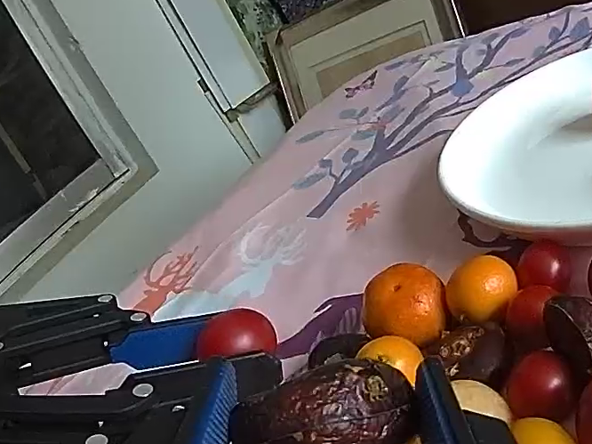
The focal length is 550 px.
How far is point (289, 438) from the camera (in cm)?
10.5
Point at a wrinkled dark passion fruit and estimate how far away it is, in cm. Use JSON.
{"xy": [324, 421], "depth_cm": 10.6}
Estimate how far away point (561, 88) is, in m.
0.41
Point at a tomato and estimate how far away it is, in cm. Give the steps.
Pixel: (236, 335)
Edge pixels: (199, 336), (273, 329)
Span in the image = √((273 − 199)² + (336 − 329)²) = 74 px
Physical span ≈ 2.8 cm
Depth = focal length × physical span / span in the image = 550 × 2.8 / 74 = 20.8 cm
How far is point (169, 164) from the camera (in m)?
1.52
